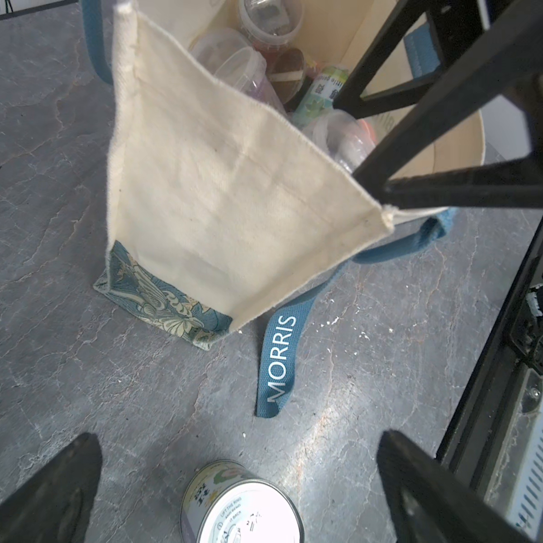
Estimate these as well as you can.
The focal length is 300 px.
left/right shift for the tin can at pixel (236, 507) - left: 0.001 m
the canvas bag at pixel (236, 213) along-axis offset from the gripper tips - 0.086 m
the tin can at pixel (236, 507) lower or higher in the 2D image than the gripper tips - lower
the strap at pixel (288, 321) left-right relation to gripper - right
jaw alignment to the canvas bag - left: 0.001 m / up: 0.045 m
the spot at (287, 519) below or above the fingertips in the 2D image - below
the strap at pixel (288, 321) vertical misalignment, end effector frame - down: 0.092 m
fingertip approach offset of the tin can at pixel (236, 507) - 0.052 m
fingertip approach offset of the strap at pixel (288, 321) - 0.194 m
